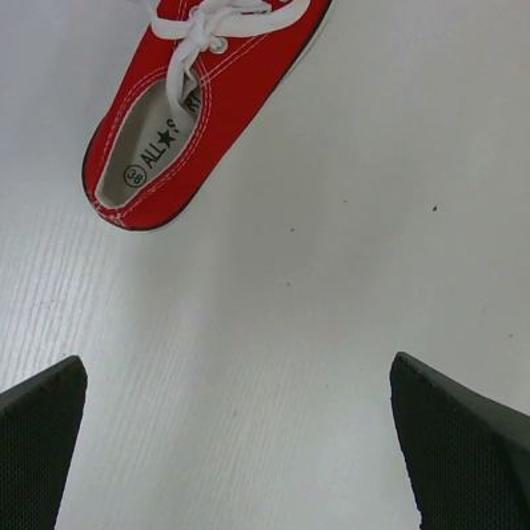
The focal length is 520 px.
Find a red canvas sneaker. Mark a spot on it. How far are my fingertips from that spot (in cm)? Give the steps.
Where the fingertips would meet: pixel (233, 365), depth ≈ 14.9 cm
Red canvas sneaker: pixel (192, 92), depth ≈ 27.0 cm
Forward = object depth - fingertip depth = 27.0 - 14.9 = 12.1 cm
Right of the fingertips ≈ -2.3 cm
Down from the fingertips ≈ -12.6 cm
Distance = √(forward² + right² + down²) = √(12.1² + (-2.3)² + (-12.6)²) = 17.6 cm
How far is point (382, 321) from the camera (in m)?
0.353
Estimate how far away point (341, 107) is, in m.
0.331
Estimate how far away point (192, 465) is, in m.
0.343
